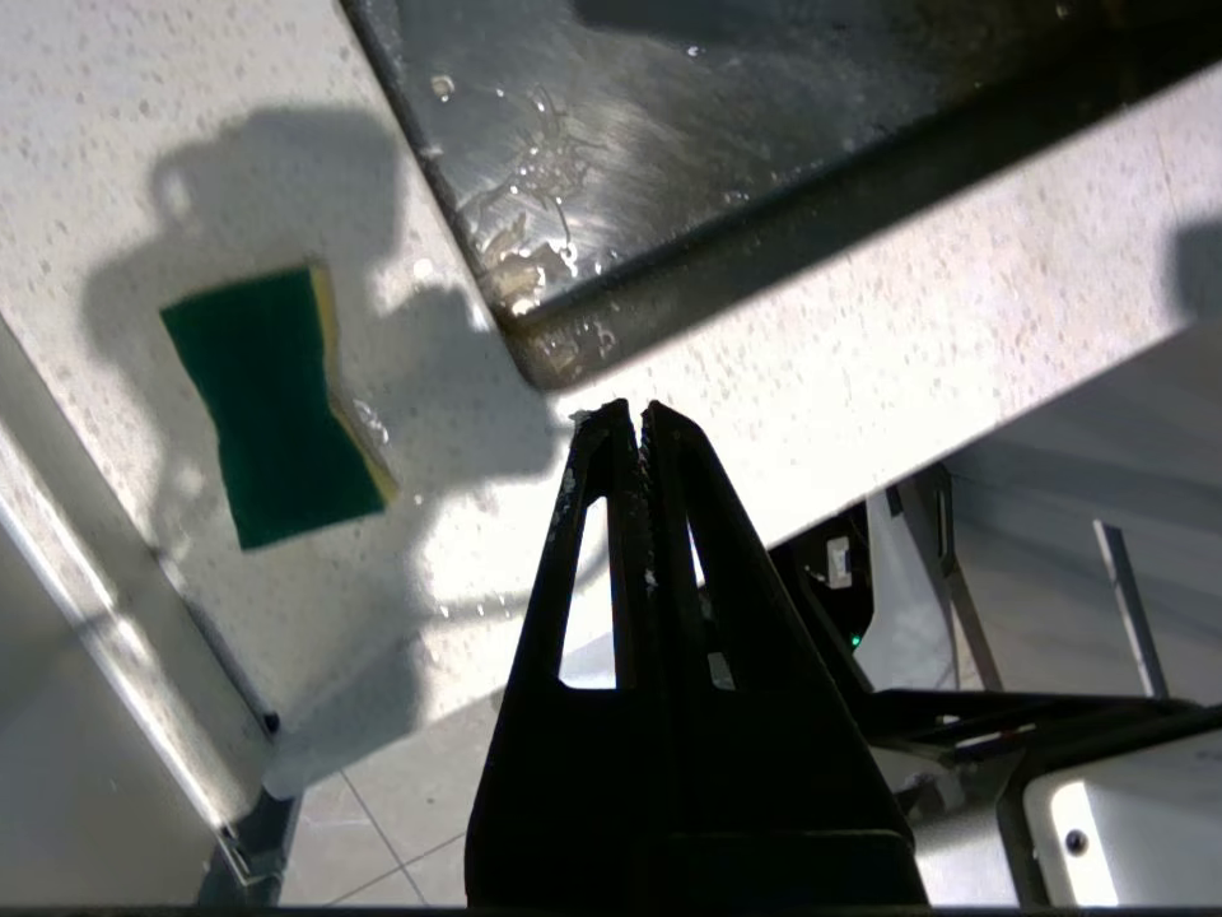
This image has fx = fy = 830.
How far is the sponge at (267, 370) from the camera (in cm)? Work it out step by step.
Real span ≈ 9.1 cm
Endpoints: (239, 283), (319, 527)
Apparent span = √((319 - 239)² + (527 - 283)²) = 257 px
Distance = focal length × real span / apparent span = 830 × 9.1 / 257 = 29.4 cm
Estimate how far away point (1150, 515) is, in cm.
80.2
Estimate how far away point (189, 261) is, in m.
0.299
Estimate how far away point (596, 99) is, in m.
0.324
